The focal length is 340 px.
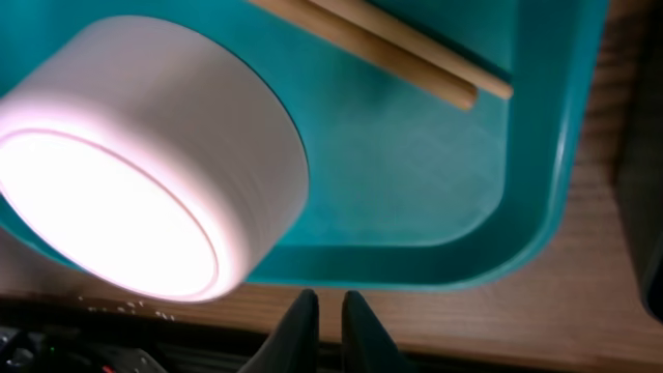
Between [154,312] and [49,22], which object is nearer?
[49,22]

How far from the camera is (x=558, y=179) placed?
0.338 feet

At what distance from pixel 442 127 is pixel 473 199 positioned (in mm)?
35

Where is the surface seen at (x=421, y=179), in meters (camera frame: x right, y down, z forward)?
(0.037, -0.002, 0.136)

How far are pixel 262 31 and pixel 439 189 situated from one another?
0.089 metres

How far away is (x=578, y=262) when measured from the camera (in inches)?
5.70

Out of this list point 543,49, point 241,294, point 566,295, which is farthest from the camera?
point 241,294

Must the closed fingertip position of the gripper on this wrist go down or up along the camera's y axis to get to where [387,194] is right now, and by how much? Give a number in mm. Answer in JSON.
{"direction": "up", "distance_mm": 31}

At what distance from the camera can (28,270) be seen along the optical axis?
0.293m

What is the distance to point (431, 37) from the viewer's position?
10.3 centimetres

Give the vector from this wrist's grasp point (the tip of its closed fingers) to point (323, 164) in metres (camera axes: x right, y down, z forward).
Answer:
(-0.002, -0.044, 0.048)

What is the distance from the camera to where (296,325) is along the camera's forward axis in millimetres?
71

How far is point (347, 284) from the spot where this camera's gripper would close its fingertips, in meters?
0.071

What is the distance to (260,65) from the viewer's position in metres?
0.122

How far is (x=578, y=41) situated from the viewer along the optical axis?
82mm

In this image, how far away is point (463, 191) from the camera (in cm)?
13.5

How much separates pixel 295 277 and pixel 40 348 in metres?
0.274

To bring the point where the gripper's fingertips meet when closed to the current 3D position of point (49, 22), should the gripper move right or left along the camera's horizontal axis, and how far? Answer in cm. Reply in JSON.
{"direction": "left", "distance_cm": 11.0}

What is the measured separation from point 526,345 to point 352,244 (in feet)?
0.395

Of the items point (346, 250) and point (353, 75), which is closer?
point (353, 75)

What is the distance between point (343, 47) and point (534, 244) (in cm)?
9.7

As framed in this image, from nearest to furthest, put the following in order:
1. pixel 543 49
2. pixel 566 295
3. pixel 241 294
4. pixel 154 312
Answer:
pixel 543 49 < pixel 566 295 < pixel 241 294 < pixel 154 312

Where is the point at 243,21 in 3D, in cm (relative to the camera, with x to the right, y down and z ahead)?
(-2.9, -5.5, 11.3)

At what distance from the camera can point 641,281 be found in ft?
0.295

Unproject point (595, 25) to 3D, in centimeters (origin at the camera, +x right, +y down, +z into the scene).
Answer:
(6.3, -3.8, 7.9)

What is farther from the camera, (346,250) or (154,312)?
(154,312)

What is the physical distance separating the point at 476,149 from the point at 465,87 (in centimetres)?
2.6
